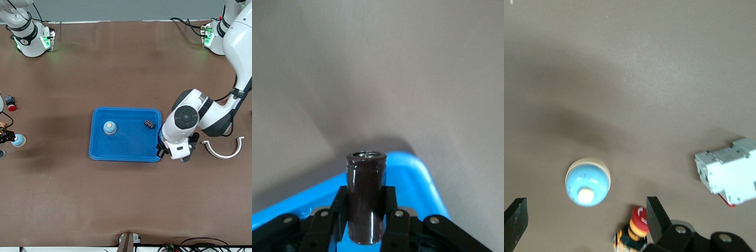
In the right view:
end effector to the domed blue bell @ (587,183) axial: 9 cm
